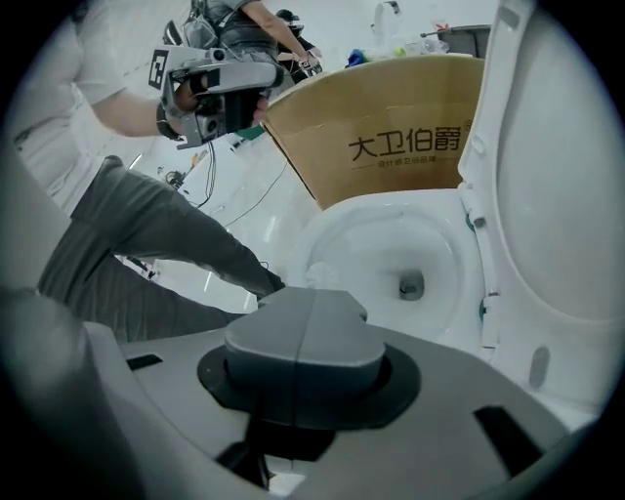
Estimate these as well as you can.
Query: I'm wondering how far the spot at 237,167 is from the spot at 240,176. I need it in cm.
Result: 14.9 cm
Query: Find the distance between the spot at 337,130 and the spot at 430,264. I need it in cm.
Result: 45.2 cm
Query: Estimate how far the spot at 442,231 lies from the spot at 364,229 in the physical scene. I need it in cm.
Result: 19.2 cm
